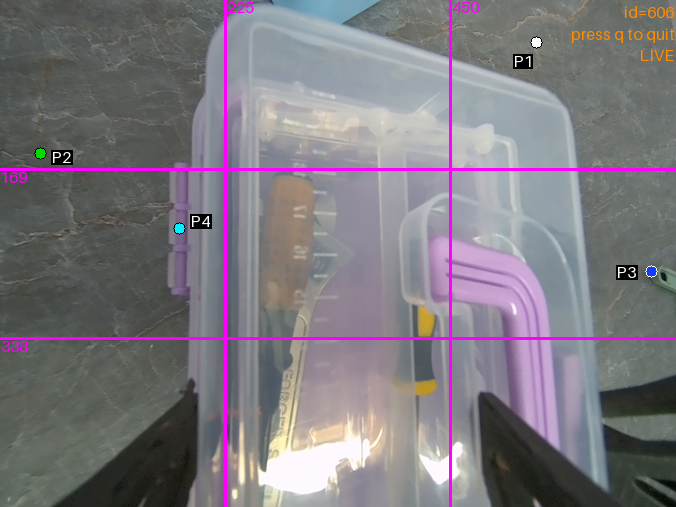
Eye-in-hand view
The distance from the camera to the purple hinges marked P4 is 105 mm.
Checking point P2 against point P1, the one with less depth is point P2.
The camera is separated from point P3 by 366 mm.
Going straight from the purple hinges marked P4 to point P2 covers 123 mm.
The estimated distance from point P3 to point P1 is 299 mm.
